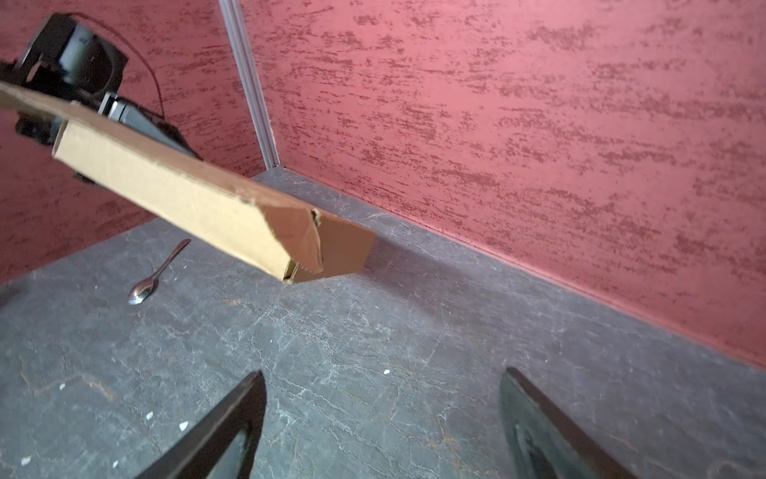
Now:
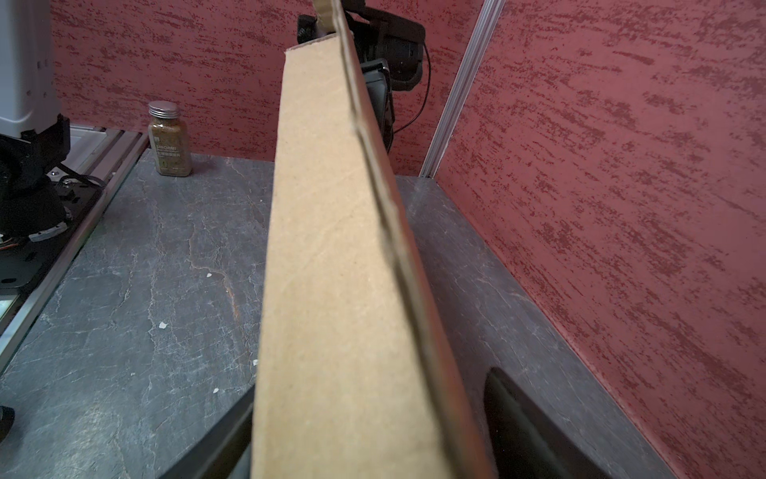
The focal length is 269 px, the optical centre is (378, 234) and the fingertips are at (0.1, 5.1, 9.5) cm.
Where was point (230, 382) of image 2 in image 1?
[128, 447]
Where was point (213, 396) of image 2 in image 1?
[115, 469]
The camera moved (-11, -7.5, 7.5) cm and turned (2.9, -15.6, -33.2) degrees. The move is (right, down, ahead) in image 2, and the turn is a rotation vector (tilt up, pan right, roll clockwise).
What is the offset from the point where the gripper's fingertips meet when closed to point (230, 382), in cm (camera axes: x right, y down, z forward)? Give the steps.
In image 1: (128, 447)
Lens distortion: small
With the camera's turn undone = (128, 447) rotated by (-2.9, 15.6, 33.2) degrees = (174, 297)
Disparity in y = 297 − 382 = -85 px
Pixels from centre = 297 − 234 = 63 px
Depth = (focal length × move down − pixels from centre × move ahead) / disparity = (269 × (-7.5) − 63 × 7.5) / (-85) = (-2017.5 − 472.5) / (-85) = -2490 / (-85) = 29.3 cm
Right of the camera ≈ -16.1 cm
Down from the camera ≈ 15.1 cm
From the fingertips = (right, down, depth) − fingertips = (-16.1, 15.1, 29.3) − (0.1, 5.1, 9.5) = (-16.2, 10.0, 19.8) cm
Between the fingers? no
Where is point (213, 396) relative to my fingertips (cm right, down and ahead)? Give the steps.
In image 1: (115, 469)
Lens distortion: small
With the camera's turn undone = (115, 469) rotated by (-2.9, 15.6, 33.2) degrees = (158, 306)
Disparity in y = 306 − 396 = -90 px
Pixels from centre = 306 − 234 = 72 px
Depth = (focal length × move down − pixels from centre × move ahead) / disparity = (269 × (-7.5) − 72 × 7.5) / (-90) = (-2017.5 − 540) / (-90) = -2557.5 / (-90) = 28.4 cm
Right of the camera ≈ -17.5 cm
Down from the camera ≈ 16.0 cm
From the fingertips = (right, down, depth) − fingertips = (-17.5, 16.0, 28.4) − (0.1, 5.1, 9.5) = (-17.6, 10.9, 18.9) cm
Between the fingers? no
